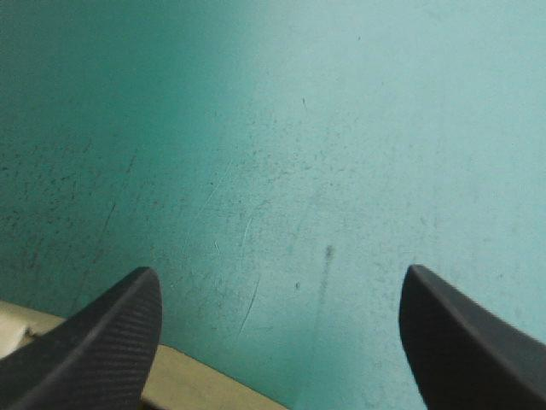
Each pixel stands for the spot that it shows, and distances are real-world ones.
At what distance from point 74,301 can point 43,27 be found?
0.29 metres

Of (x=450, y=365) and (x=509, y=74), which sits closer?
(x=450, y=365)

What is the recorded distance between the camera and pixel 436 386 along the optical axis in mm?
99

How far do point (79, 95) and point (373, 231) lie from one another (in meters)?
0.31

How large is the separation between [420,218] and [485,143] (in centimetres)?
8.9

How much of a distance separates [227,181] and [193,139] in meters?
0.05

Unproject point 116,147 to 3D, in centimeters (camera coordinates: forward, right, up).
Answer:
(39.3, -14.4, 3.5)

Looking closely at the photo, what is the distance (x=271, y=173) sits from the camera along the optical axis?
37.2 centimetres

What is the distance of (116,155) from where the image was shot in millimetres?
390

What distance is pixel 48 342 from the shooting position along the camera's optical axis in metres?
0.08

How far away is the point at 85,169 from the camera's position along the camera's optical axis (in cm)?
38.8

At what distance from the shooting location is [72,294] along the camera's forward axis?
0.35 metres

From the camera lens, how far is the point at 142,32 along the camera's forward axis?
1.432 ft

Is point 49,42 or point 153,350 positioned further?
point 49,42

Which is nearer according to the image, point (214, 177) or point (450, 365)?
point (450, 365)

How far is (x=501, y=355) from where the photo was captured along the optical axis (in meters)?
0.07

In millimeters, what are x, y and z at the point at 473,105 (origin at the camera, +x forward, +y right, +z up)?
(378, 179, 71)

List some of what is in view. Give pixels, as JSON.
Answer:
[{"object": "box", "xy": [204, 391]}]
